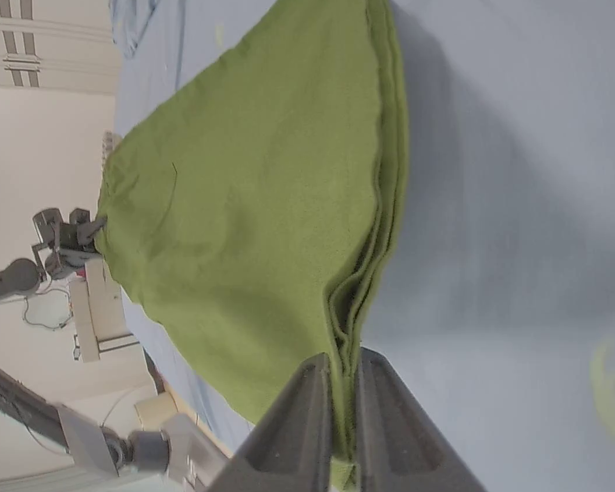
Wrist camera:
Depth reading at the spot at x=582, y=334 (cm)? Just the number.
9.3
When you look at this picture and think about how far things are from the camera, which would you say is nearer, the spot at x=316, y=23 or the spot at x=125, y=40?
spot at x=316, y=23
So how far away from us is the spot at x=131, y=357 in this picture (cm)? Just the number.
313.3
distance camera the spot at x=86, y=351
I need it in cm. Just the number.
262.7
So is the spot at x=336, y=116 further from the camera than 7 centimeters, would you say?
Yes.
